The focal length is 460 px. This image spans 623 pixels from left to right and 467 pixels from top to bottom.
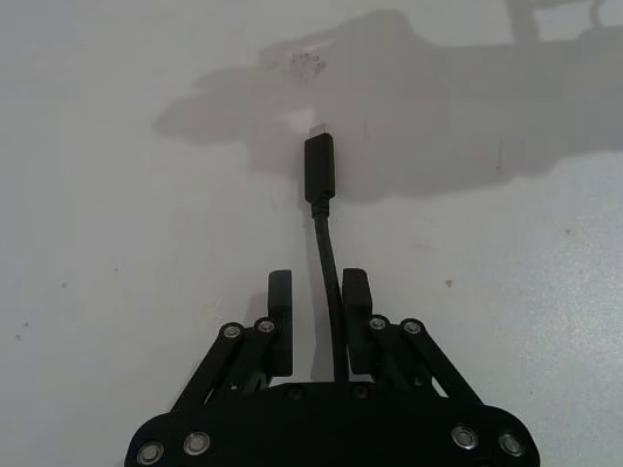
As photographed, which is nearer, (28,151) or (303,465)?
(303,465)

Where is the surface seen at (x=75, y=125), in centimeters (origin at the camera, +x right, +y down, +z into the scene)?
(-12.8, -5.8, 24.5)

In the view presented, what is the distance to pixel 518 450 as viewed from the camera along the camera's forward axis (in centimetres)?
10.3

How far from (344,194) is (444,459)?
137 mm

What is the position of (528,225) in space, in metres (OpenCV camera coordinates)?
(0.097, -0.004, 0.208)

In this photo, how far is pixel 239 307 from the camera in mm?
204

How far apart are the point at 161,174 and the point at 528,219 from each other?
0.178 m

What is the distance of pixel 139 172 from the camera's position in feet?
0.767

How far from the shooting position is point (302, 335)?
195 millimetres

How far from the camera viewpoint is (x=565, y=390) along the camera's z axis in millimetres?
181

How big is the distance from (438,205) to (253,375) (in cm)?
11.9

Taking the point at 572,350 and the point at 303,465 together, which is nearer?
the point at 303,465

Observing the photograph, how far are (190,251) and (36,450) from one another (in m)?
0.101

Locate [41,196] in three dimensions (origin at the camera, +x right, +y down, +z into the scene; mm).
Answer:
(-134, -19, 224)

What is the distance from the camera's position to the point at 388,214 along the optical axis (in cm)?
21.2

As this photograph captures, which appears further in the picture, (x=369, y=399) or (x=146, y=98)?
(x=146, y=98)

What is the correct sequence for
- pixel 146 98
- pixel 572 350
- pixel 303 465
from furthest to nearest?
1. pixel 146 98
2. pixel 572 350
3. pixel 303 465

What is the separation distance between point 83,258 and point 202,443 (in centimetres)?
14.0

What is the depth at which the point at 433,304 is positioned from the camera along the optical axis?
195 millimetres

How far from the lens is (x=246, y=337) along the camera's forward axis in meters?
0.150

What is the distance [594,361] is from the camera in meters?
0.186

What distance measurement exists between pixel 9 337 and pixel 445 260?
0.194 metres

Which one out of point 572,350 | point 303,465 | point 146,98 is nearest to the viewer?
point 303,465
